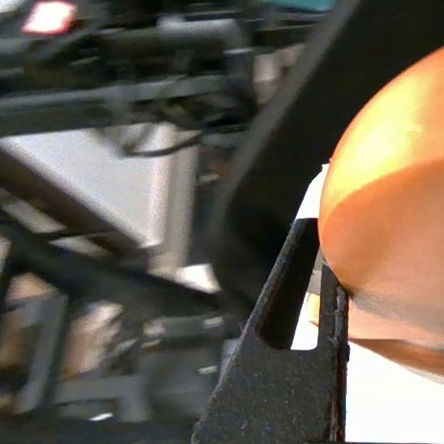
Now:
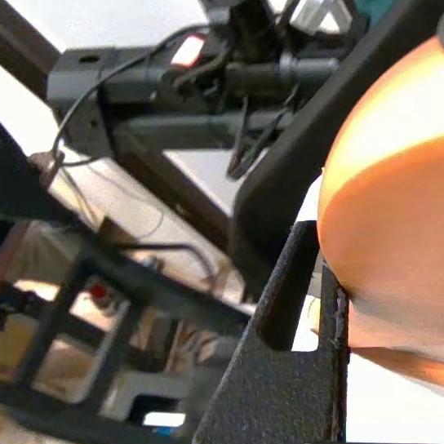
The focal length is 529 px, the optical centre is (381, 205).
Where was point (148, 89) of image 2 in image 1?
[1, 63]
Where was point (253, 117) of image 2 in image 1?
[141, 87]
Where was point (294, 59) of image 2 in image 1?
[185, 21]
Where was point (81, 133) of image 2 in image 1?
out of view
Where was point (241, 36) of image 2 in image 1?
out of view
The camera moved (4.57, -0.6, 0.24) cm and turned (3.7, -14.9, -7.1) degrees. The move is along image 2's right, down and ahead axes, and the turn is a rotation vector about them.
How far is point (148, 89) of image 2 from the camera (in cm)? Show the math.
In image 1: (1, 63)
Lens distortion: too large to triangulate
Depth by eye ≈ 48.7 cm
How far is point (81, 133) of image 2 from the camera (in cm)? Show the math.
In image 1: out of view, so can't triangulate
Depth by eye ≈ 51.1 cm
